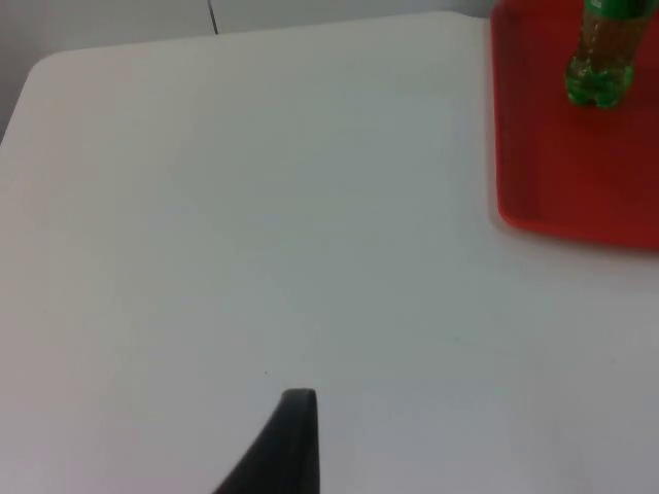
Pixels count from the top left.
How far would I have to move to get from pixel 432,132 to pixel 448,324 in a straight line, in inches?
Answer:
8.6
Of pixel 432,132 and pixel 566,376, which sits deeper in the scene?
Answer:
pixel 432,132
camera to pixel 340,402 distance pls
Answer in inches.
Answer:
17.0
i need the depth for pixel 636,312
Answer in inches.
Answer:
18.2
Report the depth value at pixel 448,324. Answer in inches.
Answer:
18.3
